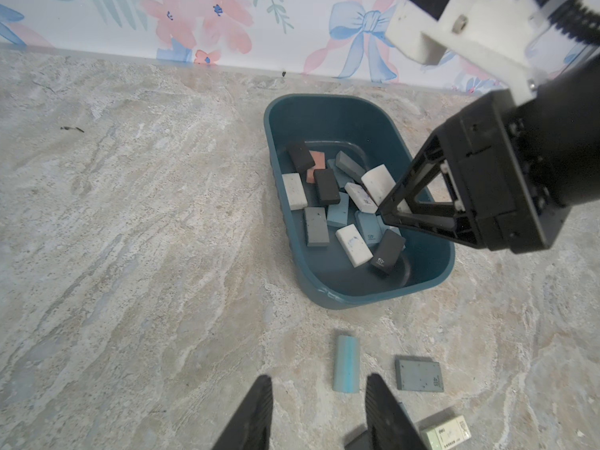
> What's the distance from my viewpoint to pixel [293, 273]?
Roughly 28.4 centimetres.
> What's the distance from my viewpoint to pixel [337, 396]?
Roughly 23.5 centimetres.
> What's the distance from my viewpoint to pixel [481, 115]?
Roughly 10.7 centimetres.
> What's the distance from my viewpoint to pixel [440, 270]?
Roughly 24.6 centimetres.
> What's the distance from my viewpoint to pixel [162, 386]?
Roughly 22.1 centimetres.
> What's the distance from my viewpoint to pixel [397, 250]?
Roughly 29.4 centimetres.
